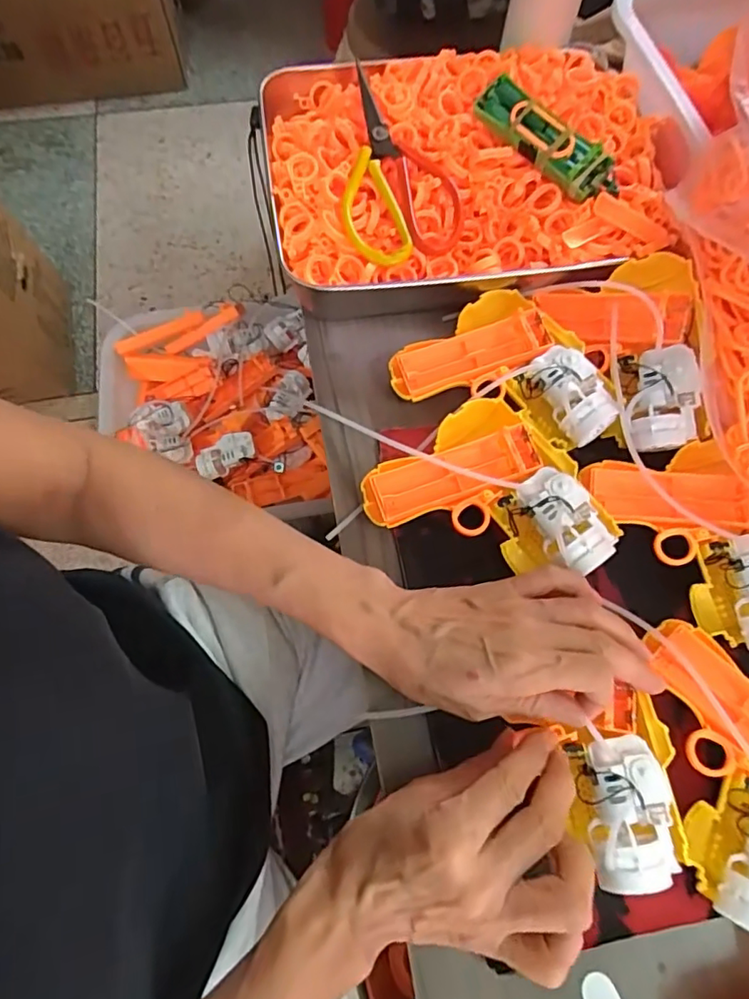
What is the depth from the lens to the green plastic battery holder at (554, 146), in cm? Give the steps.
Edges: (487, 85), (616, 194)
Actual size parallel to the image plane ≈ 12.4 cm
Size in pixels = √((616 - 487)² + (194 - 85)²) = 169 px
Focal length ≈ 550 px
Depth = focal length · actual size / size in pixels = 550 · 12.4 / 169 = 40.4 cm
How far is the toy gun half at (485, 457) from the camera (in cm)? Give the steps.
Edges: (362, 480), (616, 540)
Actual size parallel to the image plane ≈ 16.9 cm
Size in pixels = √((616 - 362)² + (540 - 480)²) = 261 px
Depth = focal length · actual size / size in pixels = 550 · 16.9 / 261 = 35.6 cm
